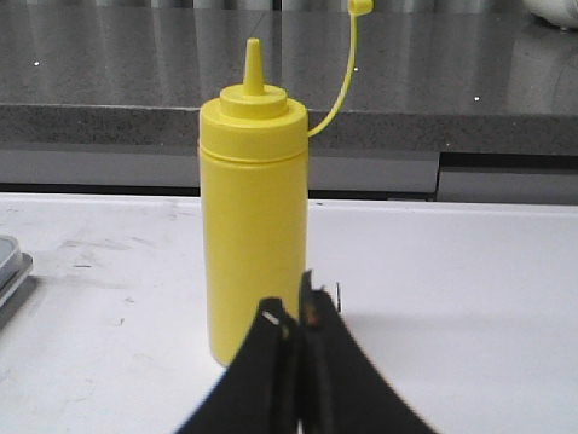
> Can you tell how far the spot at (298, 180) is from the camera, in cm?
33.1 cm
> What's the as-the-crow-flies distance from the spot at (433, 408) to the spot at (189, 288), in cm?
20.0 cm
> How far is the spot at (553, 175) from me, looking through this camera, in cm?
58.4 cm
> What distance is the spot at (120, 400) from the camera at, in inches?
14.2 in
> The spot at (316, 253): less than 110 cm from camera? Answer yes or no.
yes
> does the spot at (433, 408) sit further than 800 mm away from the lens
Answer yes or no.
no
